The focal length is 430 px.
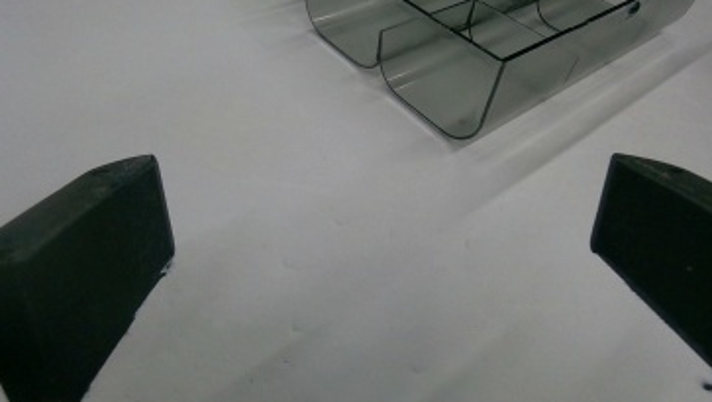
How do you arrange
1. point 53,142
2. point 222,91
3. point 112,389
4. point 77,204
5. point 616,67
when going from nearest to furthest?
1. point 77,204
2. point 112,389
3. point 53,142
4. point 222,91
5. point 616,67

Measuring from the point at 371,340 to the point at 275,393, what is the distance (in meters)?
0.030

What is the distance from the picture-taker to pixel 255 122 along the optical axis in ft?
0.593

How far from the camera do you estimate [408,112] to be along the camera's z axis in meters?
0.191

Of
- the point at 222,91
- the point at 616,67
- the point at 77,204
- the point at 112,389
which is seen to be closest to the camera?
the point at 77,204

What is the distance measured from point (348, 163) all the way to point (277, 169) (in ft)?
0.091

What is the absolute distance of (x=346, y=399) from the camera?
0.116 m

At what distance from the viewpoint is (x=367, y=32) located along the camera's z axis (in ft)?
0.626

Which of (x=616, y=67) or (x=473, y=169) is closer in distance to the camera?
(x=473, y=169)

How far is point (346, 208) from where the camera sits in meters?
0.155

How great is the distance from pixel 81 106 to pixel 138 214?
138mm

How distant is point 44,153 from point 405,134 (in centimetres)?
14.2

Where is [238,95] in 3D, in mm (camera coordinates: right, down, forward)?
(-53, -48, 191)

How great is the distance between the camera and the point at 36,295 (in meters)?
0.053

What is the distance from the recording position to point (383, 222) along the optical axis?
0.501ft

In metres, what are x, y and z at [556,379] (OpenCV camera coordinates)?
(0.058, 0.052, 0.122)

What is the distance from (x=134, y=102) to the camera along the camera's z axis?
18.4 centimetres

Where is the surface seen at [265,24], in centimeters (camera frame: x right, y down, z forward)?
(-4.8, -9.5, 22.8)

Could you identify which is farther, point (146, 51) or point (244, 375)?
point (146, 51)

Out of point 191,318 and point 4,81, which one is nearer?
point 191,318

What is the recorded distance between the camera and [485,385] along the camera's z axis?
0.394ft

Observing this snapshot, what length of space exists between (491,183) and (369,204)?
0.050m

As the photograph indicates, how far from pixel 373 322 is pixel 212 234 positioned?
6.2 cm
